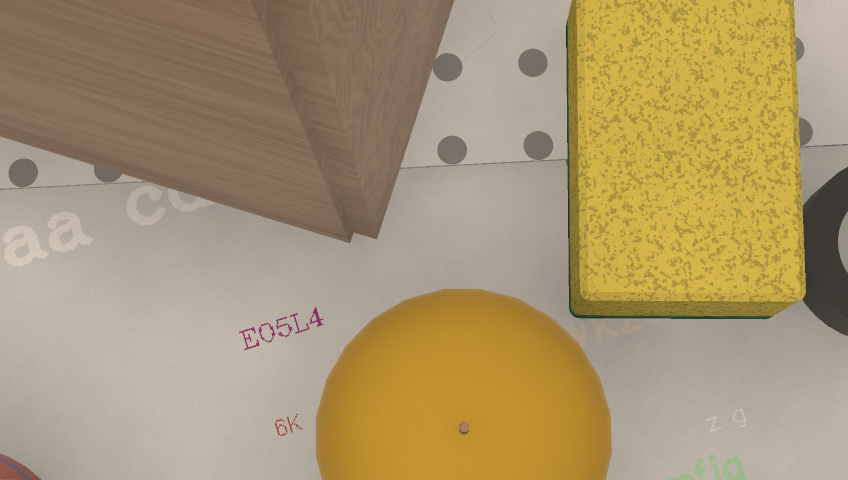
The image puts the sponge at pixel (683, 159) at a depth of 38.1 centimeters.
As the crow flies, the point at (427, 378) to the sponge at pixel (683, 159) is 9.6 centimeters.
Of the point at (427, 378) and the point at (817, 242), the one in front from the camera's view is the point at (427, 378).
Relative to the camera, the point at (334, 431) sits at a depth of 35.4 centimeters.
The distance between the lens and the point at (375, 358) is 35.3 centimeters.
